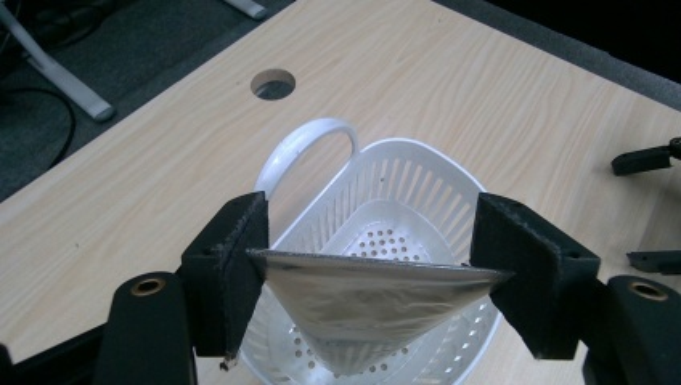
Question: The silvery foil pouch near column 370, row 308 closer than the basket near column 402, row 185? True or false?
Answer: true

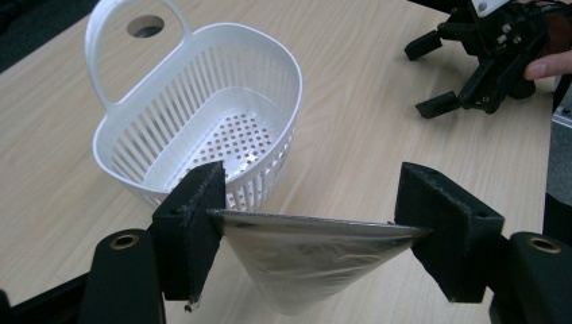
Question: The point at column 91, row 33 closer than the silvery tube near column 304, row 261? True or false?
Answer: false

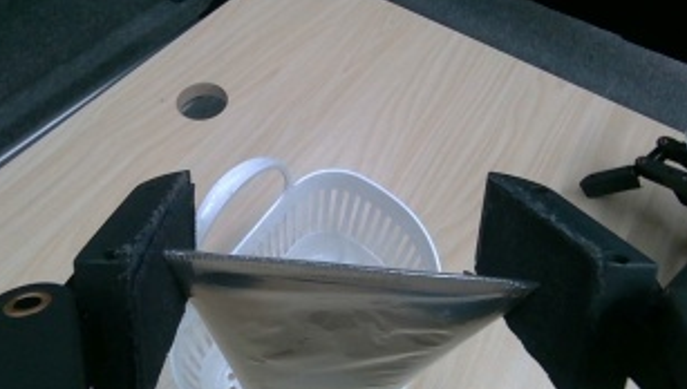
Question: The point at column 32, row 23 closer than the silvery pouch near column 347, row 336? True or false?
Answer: false

